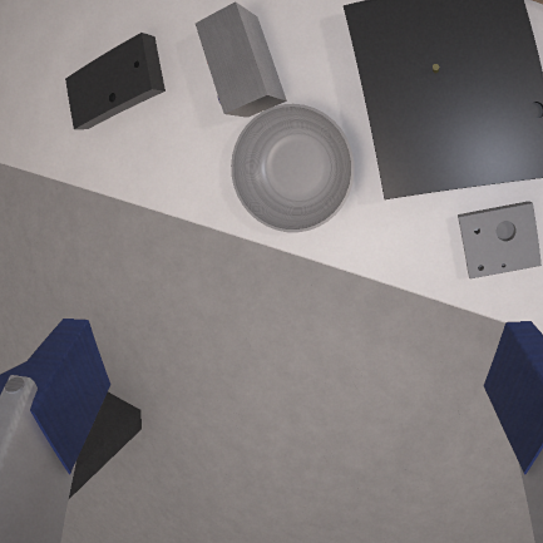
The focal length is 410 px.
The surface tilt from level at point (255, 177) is 39°.
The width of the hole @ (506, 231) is 0.8 inches.
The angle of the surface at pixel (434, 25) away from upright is 90°.
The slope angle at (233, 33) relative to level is 0°.
